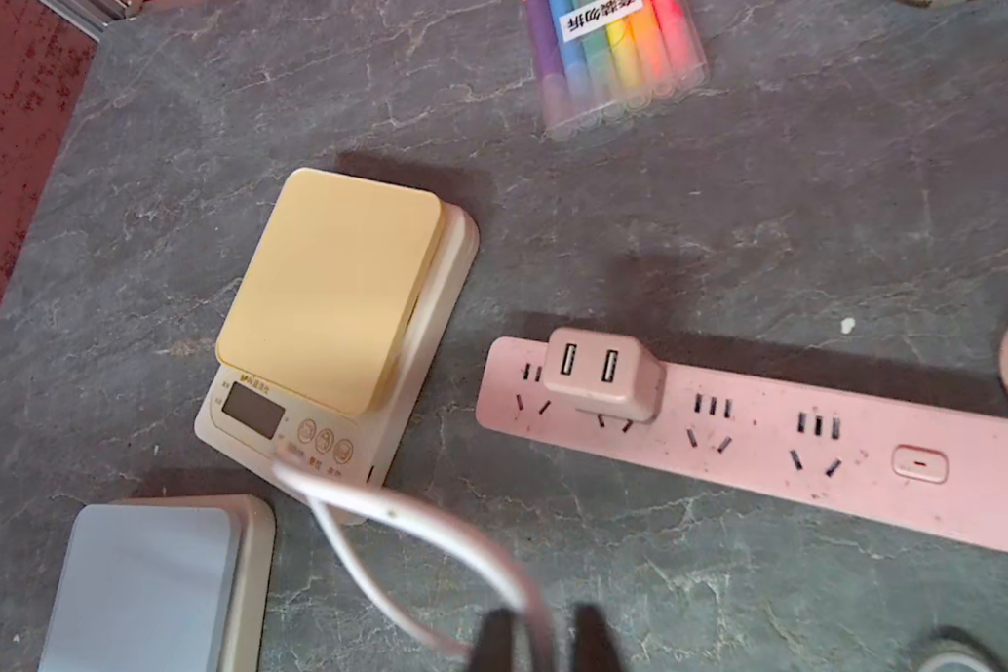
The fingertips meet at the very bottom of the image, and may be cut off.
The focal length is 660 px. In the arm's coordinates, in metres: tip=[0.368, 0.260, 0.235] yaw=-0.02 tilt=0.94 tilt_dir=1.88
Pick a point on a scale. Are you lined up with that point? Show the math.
Scale: at (330, 298)
Where the gripper would land if lowered vertically: (743, 608)
Gap right in the image ≈ -0.208 m
Gap up in the image ≈ 0.148 m
Image right, in the arm's axes = (cos(yaw), sin(yaw)) = (cos(-0.02), sin(-0.02)) = (1.000, -0.020)
Image up, in the arm's axes = (-sin(yaw), cos(yaw)) = (0.020, 1.000)
Move = gap right × image right + gap up × image up = -0.208 × (1.000, -0.020) + 0.148 × (0.020, 1.000) = (-0.205, 0.152) m
Target = tip + move = (0.368, 0.260) + (-0.205, 0.152) = (0.163, 0.412) m
Length of the move = √((-0.205)² + 0.152²) = 0.255 m
Lined up (within 0.02 m)? 0.255 ≥ 0.02, so no
